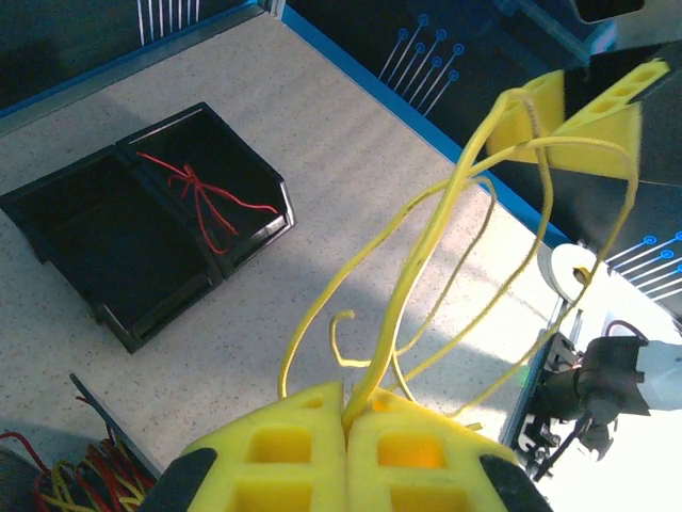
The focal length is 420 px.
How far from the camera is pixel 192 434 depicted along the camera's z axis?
41.4cm

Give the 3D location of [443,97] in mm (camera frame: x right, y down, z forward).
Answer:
(183, -280, 733)

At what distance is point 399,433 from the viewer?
71 mm

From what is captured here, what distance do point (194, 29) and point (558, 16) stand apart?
54.9 centimetres

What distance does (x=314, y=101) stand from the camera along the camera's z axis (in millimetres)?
680

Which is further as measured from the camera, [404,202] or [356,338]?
[404,202]

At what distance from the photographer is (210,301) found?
1.570ft

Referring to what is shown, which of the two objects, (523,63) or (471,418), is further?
(523,63)

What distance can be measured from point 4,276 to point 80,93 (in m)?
0.27

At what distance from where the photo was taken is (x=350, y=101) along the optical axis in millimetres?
710

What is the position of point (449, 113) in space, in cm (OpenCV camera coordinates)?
(19.5, -25.6, 74.7)

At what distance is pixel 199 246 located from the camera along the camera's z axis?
427 millimetres

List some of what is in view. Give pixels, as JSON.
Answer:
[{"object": "strand", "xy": [421, 266]}, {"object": "tray", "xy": [64, 251]}, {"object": "red cable", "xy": [204, 192]}]

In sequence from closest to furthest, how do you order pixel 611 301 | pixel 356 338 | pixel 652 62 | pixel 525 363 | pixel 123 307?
1. pixel 652 62
2. pixel 123 307
3. pixel 356 338
4. pixel 525 363
5. pixel 611 301

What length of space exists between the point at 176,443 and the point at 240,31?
0.63 meters

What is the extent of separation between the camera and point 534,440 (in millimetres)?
542

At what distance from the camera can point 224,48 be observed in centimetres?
66.3

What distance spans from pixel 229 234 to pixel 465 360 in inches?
13.86
